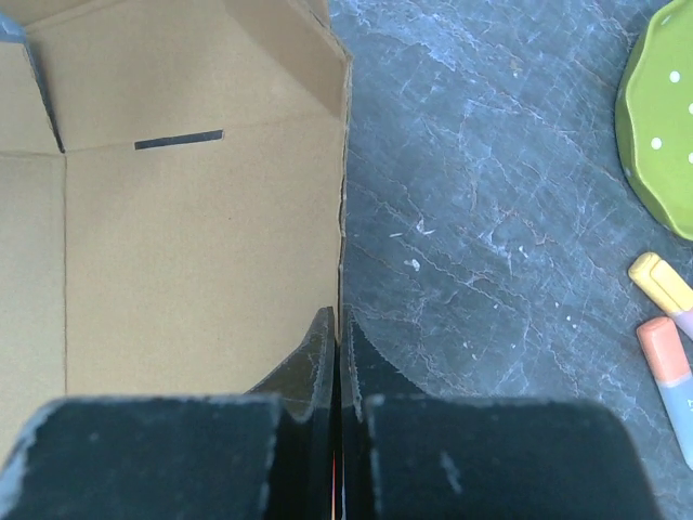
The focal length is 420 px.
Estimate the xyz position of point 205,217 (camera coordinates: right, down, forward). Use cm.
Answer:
(-6.6, -2.1, 20.0)

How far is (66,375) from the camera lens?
9.44 inches

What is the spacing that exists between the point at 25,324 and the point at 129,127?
0.416ft

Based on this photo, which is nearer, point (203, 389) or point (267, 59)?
point (267, 59)

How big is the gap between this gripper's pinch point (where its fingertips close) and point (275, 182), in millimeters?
70

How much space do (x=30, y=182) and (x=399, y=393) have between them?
9.73 inches

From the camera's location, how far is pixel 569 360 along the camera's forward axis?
29.4 centimetres

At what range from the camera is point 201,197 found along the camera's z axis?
0.200 m

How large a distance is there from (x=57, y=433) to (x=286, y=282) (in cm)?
15.2

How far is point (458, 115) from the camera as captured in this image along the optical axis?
0.905ft

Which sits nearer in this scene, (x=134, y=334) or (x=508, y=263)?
(x=134, y=334)

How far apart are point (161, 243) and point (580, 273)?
26.9 cm

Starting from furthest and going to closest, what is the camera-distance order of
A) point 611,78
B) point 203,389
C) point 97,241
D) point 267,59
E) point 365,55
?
point 611,78 → point 365,55 → point 97,241 → point 203,389 → point 267,59

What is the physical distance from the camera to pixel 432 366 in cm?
28.0

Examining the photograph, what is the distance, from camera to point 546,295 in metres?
0.289

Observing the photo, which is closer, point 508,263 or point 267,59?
point 267,59

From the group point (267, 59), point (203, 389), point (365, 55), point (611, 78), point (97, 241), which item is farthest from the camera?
point (611, 78)

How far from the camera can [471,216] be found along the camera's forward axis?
0.280 m

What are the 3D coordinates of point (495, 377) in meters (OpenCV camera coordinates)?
(0.102, 0.079, 0.286)

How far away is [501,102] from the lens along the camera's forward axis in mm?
279

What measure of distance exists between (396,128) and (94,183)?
17.8 centimetres

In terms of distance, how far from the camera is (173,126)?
20.2 centimetres

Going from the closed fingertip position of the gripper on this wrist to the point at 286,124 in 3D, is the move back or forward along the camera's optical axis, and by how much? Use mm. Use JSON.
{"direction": "forward", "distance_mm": 30}

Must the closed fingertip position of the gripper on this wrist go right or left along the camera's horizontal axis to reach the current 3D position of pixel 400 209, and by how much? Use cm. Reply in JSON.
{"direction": "right", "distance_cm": 3.8}

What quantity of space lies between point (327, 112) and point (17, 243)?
0.634 ft

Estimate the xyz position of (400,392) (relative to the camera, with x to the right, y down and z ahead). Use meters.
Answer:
(0.011, 0.025, 0.080)

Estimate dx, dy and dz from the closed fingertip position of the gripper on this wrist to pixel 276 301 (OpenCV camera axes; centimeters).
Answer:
(-2.8, -0.3, 3.7)
